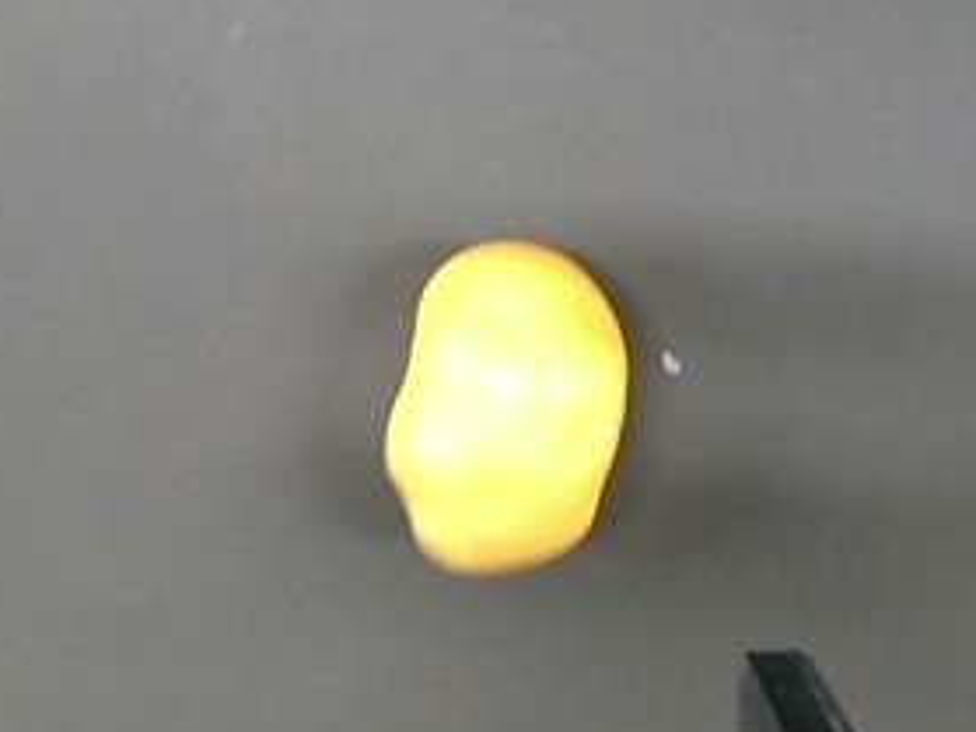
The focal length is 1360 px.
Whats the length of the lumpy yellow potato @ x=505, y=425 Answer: 95 mm
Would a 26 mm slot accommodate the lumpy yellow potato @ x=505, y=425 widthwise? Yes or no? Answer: no
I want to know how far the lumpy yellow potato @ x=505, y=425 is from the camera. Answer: 369 mm
